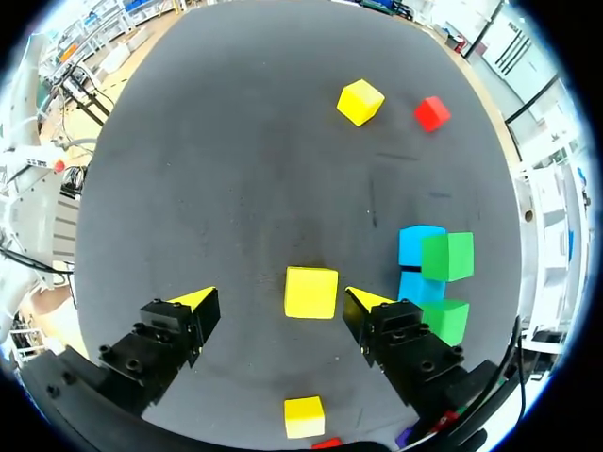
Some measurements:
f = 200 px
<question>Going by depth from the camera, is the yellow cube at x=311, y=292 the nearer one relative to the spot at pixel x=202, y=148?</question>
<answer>yes</answer>
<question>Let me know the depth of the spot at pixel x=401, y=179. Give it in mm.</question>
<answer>162 mm</answer>
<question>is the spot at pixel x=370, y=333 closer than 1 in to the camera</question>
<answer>no</answer>
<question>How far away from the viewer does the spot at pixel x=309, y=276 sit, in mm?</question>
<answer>111 mm</answer>
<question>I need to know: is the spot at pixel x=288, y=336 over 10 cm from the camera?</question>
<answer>yes</answer>
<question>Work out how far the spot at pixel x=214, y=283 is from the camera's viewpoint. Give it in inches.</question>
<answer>5.3 in</answer>
